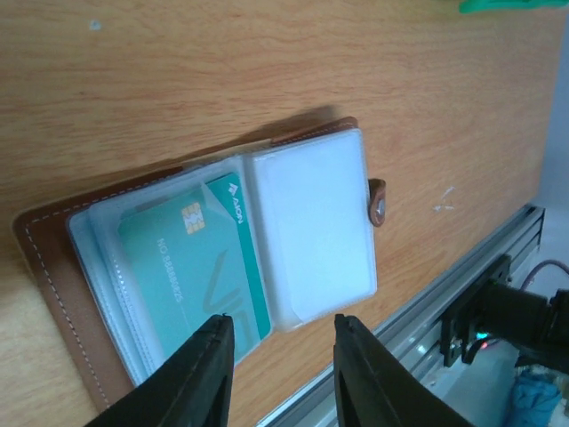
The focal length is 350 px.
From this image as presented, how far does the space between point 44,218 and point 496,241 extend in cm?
51.0

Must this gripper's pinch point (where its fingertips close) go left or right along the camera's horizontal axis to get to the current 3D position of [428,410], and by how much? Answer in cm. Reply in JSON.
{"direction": "right", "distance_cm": 2.2}

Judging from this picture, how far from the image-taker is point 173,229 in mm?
127

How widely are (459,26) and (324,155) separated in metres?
0.21

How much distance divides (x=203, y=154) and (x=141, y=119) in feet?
0.09

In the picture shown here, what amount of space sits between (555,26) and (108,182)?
596mm

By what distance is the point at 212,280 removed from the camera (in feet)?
0.47

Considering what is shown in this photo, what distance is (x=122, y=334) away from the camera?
12.1 centimetres

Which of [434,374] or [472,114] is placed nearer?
[472,114]

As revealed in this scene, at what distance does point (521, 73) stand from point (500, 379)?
1.663ft

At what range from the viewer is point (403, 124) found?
0.805ft

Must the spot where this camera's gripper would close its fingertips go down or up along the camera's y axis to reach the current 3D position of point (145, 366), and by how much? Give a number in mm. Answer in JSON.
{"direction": "down", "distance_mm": 24}

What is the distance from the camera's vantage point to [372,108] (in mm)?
218

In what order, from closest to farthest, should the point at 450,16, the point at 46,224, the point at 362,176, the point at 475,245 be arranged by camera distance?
the point at 46,224 < the point at 362,176 < the point at 450,16 < the point at 475,245

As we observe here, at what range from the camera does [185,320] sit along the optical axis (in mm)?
137

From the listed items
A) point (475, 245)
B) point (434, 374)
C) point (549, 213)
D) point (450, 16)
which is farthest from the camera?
point (549, 213)

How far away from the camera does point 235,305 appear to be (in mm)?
155

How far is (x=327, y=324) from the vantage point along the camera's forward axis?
8.92 inches

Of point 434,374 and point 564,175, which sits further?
point 564,175

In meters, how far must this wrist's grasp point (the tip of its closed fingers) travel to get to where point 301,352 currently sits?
0.13

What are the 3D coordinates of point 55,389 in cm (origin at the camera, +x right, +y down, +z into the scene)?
(-7.9, 6.2, 12.1)

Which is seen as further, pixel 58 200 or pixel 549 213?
pixel 549 213

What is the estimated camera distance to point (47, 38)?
102mm

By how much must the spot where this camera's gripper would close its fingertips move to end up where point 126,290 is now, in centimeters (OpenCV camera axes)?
(-5.4, -0.7, 2.3)

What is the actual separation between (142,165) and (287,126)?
7.4cm

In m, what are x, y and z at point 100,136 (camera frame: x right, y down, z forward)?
(-0.061, -0.025, 0.116)

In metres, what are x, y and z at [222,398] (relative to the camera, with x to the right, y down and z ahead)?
(-0.015, 0.049, 0.090)
